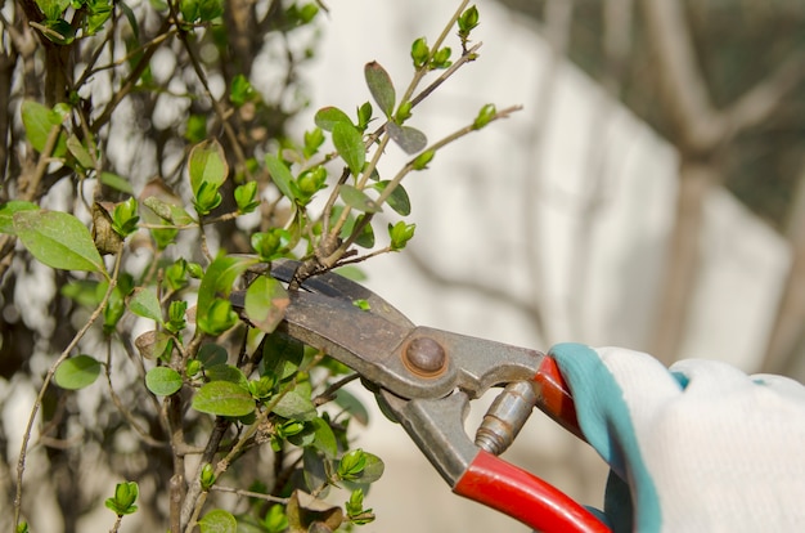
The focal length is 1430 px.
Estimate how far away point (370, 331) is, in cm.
58.1
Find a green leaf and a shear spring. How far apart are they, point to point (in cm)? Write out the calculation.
Green leaf: at (58, 240), depth ≈ 53.9 cm
Shear spring: at (506, 417), depth ≈ 58.2 cm
Difference in the image plane ≈ 18.6 cm
Depth difference = 58.2 - 53.9 = 4.3 cm
Distance = √(difference in the image plane² + depth difference²) = √(18.6² + 4.3²) = 19.1 cm
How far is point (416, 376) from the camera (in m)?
0.573
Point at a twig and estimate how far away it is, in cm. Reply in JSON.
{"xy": [48, 381], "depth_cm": 54.8}
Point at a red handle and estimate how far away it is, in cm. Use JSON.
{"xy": [556, 397], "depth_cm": 60.1}
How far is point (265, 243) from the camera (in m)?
0.509
